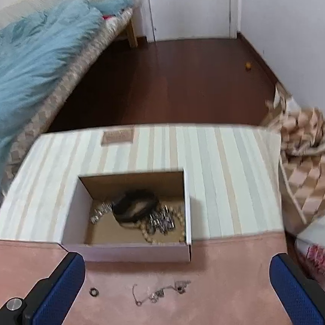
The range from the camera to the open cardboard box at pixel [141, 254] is 29 cm.
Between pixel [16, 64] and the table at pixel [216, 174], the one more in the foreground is the table at pixel [216, 174].
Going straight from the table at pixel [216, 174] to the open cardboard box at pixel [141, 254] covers 21 cm.
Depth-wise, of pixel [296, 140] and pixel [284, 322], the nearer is pixel [284, 322].
